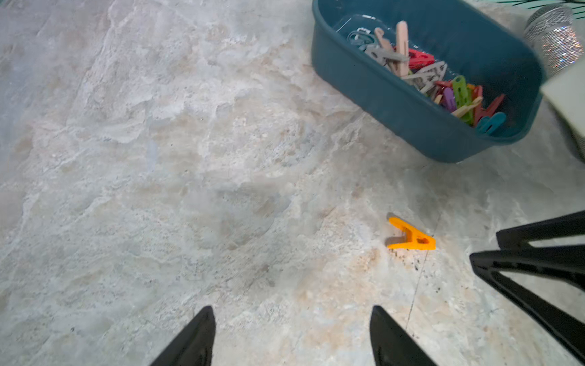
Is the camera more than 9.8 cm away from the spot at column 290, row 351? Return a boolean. True
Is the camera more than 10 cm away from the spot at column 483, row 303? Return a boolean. True
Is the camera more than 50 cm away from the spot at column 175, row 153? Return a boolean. False
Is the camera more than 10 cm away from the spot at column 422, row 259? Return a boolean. True
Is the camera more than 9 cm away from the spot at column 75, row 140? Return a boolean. True
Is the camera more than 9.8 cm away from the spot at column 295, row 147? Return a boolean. True
